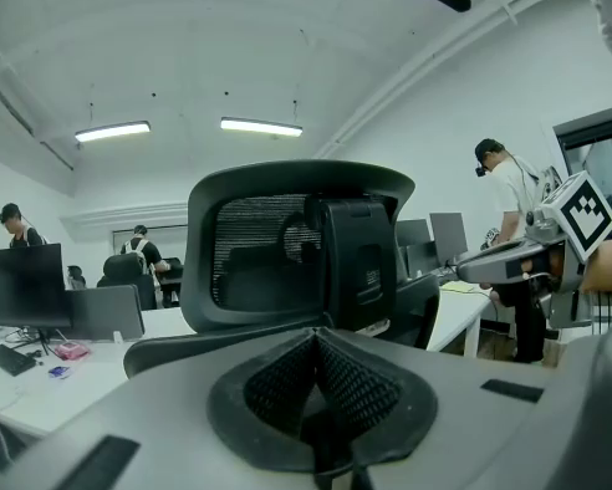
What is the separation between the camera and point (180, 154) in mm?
3119

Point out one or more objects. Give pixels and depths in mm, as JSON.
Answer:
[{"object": "headrest", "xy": [289, 241], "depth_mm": 205}]

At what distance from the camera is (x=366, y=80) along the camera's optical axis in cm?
217.7

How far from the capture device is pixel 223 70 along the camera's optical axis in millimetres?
1814

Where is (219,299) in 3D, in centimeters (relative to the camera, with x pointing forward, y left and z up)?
(20.2, 9.9, -6.2)

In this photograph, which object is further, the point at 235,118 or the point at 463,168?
the point at 235,118

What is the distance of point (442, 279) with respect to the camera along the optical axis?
1049mm

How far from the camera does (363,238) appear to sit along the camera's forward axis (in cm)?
14.8

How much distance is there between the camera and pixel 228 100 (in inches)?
93.00

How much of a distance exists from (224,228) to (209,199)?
0.121ft

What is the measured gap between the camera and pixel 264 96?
242.4 centimetres

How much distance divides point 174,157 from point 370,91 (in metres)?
3.772

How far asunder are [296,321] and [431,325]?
307 millimetres

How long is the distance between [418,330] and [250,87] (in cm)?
329.8

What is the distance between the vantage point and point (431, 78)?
5.146 feet

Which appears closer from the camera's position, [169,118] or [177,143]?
[169,118]

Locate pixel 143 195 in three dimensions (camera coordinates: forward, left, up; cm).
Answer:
(282.5, 304.0, 88.5)

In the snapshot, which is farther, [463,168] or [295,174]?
[463,168]
